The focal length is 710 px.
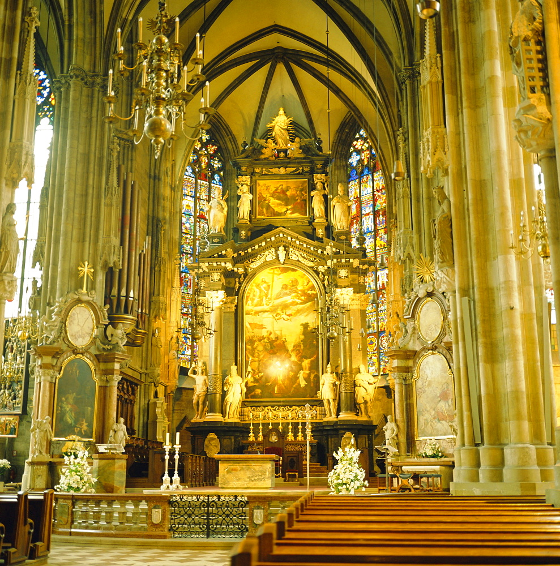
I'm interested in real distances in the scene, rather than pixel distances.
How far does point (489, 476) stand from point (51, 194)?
45.2ft

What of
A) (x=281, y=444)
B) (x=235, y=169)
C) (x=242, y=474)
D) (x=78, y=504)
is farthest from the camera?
(x=235, y=169)

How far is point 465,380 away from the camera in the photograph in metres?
10.8

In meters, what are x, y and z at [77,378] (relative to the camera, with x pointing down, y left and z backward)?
(2.35, 4.95, -17.44)

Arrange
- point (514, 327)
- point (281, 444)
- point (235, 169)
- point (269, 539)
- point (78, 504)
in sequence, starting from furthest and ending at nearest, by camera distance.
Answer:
point (235, 169)
point (281, 444)
point (78, 504)
point (514, 327)
point (269, 539)

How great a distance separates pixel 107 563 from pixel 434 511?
526 centimetres

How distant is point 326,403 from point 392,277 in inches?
196

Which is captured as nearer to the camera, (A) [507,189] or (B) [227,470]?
(A) [507,189]

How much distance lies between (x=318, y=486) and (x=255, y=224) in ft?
33.8

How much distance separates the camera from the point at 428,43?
44.5ft

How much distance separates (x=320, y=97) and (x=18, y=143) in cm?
1760

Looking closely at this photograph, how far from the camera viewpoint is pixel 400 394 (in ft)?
57.5

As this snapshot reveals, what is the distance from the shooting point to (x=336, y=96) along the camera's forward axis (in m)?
28.5

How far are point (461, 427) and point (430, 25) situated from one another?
24.0ft

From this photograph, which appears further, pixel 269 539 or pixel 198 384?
pixel 198 384

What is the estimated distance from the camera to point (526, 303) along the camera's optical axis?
1023cm

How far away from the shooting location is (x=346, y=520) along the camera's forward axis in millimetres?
4586

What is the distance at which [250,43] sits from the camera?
26750 mm

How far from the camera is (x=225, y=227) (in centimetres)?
2811

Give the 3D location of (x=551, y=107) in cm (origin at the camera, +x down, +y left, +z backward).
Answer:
(-167, -258, -677)

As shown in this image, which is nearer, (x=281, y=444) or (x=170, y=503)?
(x=170, y=503)

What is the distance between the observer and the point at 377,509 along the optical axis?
5715 millimetres

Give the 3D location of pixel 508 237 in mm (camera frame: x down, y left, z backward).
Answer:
(-661, -3319, -10328)
